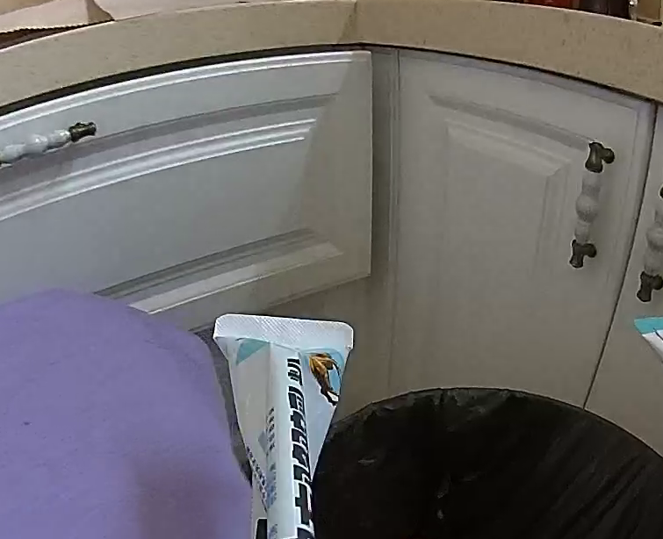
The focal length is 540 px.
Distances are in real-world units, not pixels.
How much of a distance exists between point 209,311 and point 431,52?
405mm

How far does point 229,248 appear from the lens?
627 millimetres

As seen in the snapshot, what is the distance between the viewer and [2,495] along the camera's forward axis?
0.551 ft

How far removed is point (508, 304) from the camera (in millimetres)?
589

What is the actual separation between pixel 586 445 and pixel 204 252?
450 millimetres

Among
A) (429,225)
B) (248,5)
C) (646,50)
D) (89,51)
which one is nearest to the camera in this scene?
(646,50)

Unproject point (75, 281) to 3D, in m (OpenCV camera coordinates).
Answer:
(-0.269, 0.003, 0.530)

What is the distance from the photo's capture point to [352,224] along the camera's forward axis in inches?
28.06

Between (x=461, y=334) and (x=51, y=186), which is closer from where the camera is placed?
(x=51, y=186)

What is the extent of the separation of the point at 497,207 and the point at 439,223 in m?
0.10

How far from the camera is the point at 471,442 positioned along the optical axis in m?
0.34

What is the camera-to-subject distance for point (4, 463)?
184 millimetres

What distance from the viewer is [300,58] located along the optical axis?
0.58m

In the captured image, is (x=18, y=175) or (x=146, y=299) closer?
(x=18, y=175)

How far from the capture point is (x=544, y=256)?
527 millimetres

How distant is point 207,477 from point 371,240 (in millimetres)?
582

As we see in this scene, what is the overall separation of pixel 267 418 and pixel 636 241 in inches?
16.59

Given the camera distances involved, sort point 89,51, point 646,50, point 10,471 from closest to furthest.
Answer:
point 10,471, point 646,50, point 89,51

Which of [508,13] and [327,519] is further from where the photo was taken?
[508,13]

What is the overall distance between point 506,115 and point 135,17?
0.39 metres

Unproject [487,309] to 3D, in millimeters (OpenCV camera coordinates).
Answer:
(185, 42, 621)

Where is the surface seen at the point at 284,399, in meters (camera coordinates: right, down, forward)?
(-0.011, 0.031, 0.126)

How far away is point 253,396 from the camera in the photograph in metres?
0.13
